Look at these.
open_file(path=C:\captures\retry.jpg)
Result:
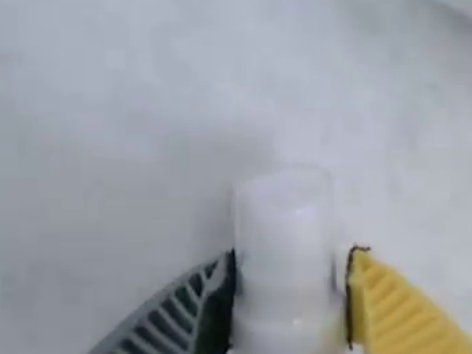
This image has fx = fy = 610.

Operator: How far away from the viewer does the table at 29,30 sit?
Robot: Roughly 0.138 metres
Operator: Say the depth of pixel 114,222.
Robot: Roughly 0.145 metres
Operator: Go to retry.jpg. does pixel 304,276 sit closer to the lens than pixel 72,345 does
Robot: Yes
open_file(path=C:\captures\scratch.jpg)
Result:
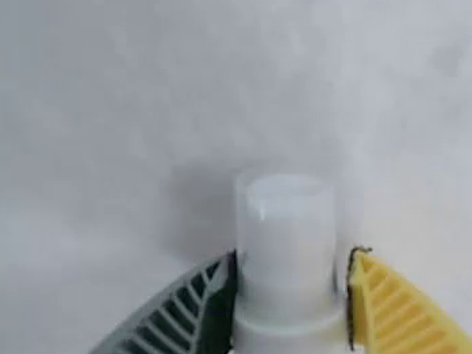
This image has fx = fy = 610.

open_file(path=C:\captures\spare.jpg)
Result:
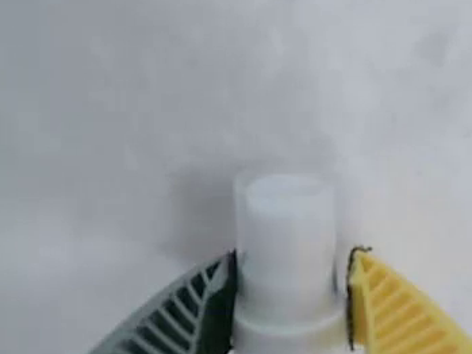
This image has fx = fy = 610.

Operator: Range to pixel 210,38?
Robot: Roughly 0.120 metres
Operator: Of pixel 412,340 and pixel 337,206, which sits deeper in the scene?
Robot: Pixel 337,206
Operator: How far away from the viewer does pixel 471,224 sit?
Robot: Roughly 0.125 metres
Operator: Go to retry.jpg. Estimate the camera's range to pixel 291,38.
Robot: Roughly 0.128 metres
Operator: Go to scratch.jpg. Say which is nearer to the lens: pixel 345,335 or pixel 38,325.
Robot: Pixel 345,335
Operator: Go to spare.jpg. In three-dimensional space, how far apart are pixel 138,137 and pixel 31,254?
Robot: Roughly 0.037 metres
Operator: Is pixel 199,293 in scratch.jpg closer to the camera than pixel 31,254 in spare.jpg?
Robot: Yes
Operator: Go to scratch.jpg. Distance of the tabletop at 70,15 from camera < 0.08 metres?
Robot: No
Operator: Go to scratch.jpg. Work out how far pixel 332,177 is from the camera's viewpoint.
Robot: Roughly 0.126 metres
